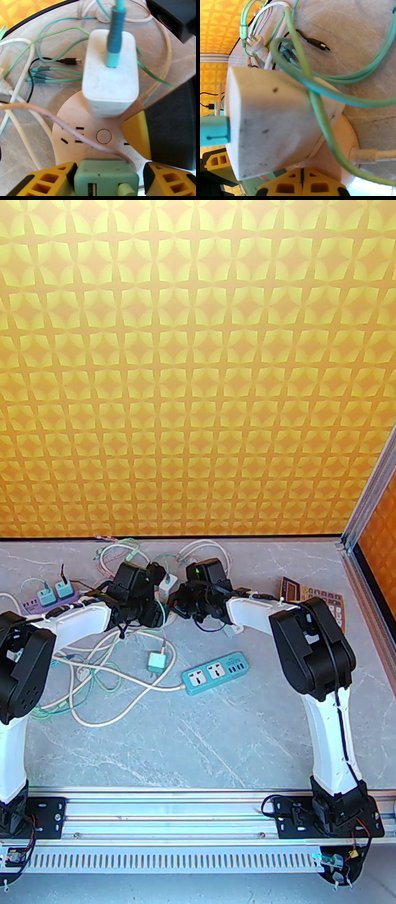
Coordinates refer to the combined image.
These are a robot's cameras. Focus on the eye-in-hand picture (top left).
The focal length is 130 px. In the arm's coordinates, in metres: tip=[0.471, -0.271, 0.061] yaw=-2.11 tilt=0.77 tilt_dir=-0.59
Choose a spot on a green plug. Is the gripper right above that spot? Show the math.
Green plug: at (103, 178)
Where the gripper would land: (100, 161)
Offset right in the image ≈ 0.000 m
Offset up in the image ≈ -0.007 m
Image right, in the arm's axes = (cos(yaw), sin(yaw)) = (cos(-2.11), sin(-2.11)) = (-0.513, -0.858)
Image up, in the arm's axes = (-sin(yaw), cos(yaw)) = (0.858, -0.513)
Move = offset right × image right + offset up × image up = 0.000 × (-0.513, -0.858) + (-0.007) × (0.858, -0.513) = (-0.006, 0.004) m
Goal = tip + move = (0.471, -0.271) + (-0.006, 0.004) = (0.465, -0.267) m
Length of the move = √((-0.006)² + 0.004²) = 0.007 m
Lined up (within 0.02 m)? 0.007 < 0.02, so yes
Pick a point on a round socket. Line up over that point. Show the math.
Round socket: at (74, 140)
Where the gripper would land: (100, 161)
Offset right in the image ≈ -0.024 m
Offset up in the image ≈ 0.016 m
Image right, in the arm's axes = (cos(yaw), sin(yaw)) = (cos(-2.11), sin(-2.11)) = (-0.513, -0.858)
Image up, in the arm's axes = (-sin(yaw), cos(yaw)) = (0.858, -0.513)
Move = offset right × image right + offset up × image up = -0.024 × (-0.513, -0.858) + 0.016 × (0.858, -0.513) = (0.026, 0.012) m
Goal = tip + move = (0.471, -0.271) + (0.026, 0.012) = (0.497, -0.259) m
Length of the move = √(0.026² + 0.012²) = 0.029 m
Lined up before moving (within 0.02 m)? 0.029 ≥ 0.02, so no
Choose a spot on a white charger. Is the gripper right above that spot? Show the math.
White charger: at (109, 80)
Where the gripper would land: (100, 161)
Offset right in the image ≈ 0.003 m
Offset up in the image ≈ 0.048 m
Image right, in the arm's axes = (cos(yaw), sin(yaw)) = (cos(-2.11), sin(-2.11)) = (-0.513, -0.858)
Image up, in the arm's axes = (-sin(yaw), cos(yaw)) = (0.858, -0.513)
Move = offset right × image right + offset up × image up = 0.003 × (-0.513, -0.858) + 0.048 × (0.858, -0.513) = (0.040, -0.027) m
Goal = tip + move = (0.471, -0.271) + (0.040, -0.027) = (0.511, -0.298) m
Length of the move = √(0.040² + (-0.027)²) = 0.048 m
Lined up (within 0.02 m)? 0.048 ≥ 0.02, so no
